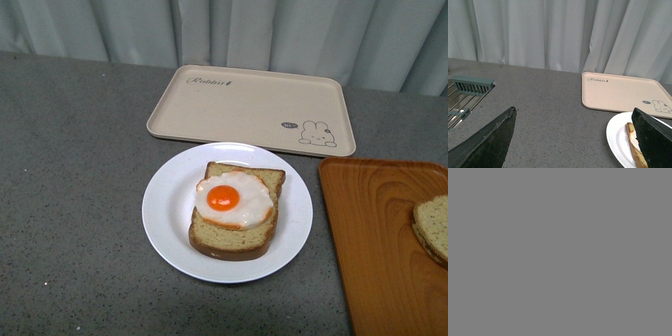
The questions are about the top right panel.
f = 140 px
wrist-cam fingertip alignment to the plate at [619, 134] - Right 162 mm; down 257 mm
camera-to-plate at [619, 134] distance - 403 mm
